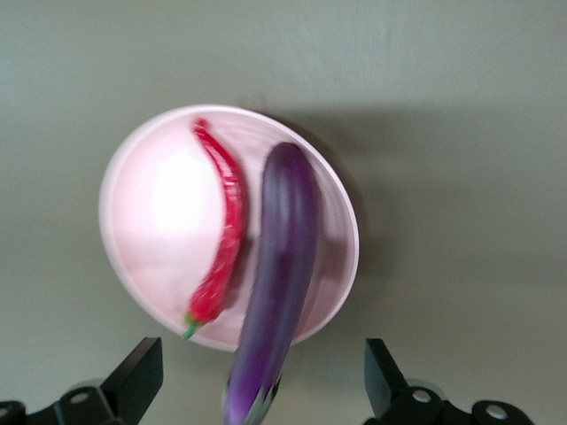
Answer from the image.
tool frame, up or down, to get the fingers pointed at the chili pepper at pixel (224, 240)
Go up.

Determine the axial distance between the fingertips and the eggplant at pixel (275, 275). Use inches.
Estimated 2.4 inches.

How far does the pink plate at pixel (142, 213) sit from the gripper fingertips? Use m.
I'd put it at 0.170 metres.

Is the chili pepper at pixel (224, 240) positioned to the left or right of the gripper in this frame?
Left.

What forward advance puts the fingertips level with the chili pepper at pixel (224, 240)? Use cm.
Around 11.4 centimetres to go.

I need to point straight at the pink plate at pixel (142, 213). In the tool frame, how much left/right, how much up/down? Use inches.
It's 4.2 inches left and 2.1 inches up.

